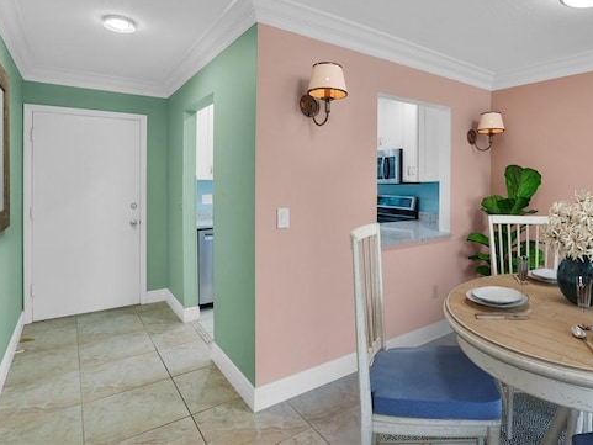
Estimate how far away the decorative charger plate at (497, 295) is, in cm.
160.3
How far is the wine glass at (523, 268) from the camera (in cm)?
177.5
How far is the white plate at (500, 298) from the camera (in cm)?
149.3
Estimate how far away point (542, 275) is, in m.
1.940
